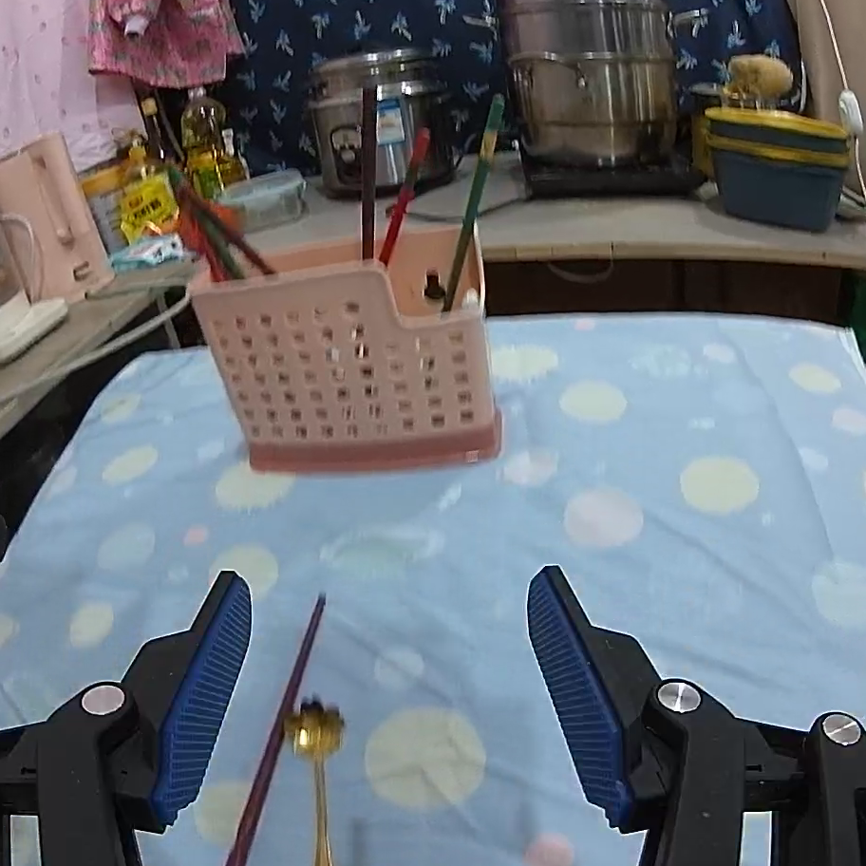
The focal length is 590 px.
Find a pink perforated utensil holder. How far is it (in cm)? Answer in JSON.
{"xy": [346, 371], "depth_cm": 36.4}
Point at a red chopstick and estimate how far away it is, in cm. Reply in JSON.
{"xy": [277, 731], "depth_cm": 25.0}
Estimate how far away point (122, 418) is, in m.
0.543
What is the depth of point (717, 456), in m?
0.342
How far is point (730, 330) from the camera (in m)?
0.469
